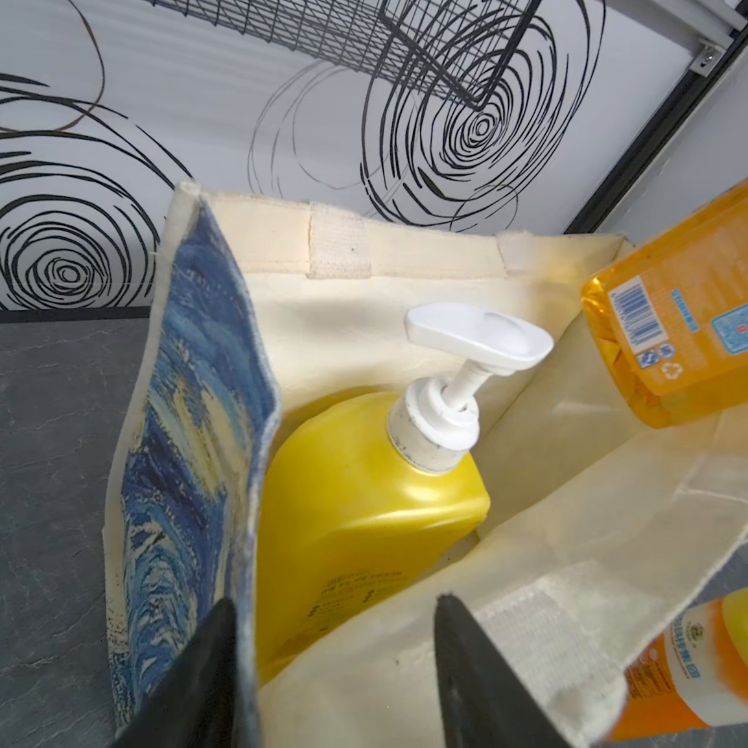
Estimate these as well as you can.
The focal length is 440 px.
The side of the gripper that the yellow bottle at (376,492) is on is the right.
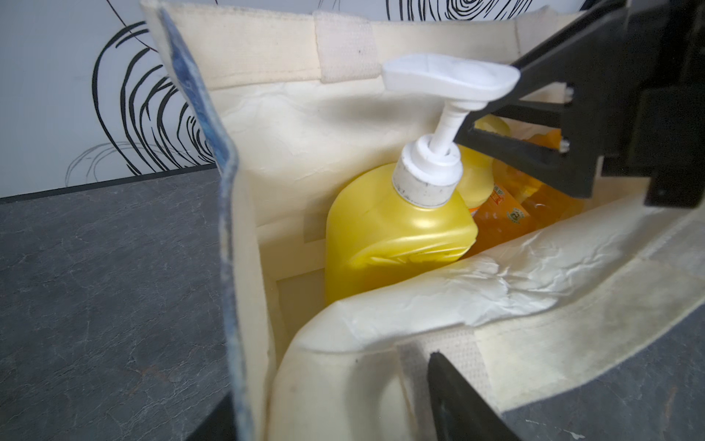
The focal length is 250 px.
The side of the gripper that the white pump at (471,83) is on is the right.
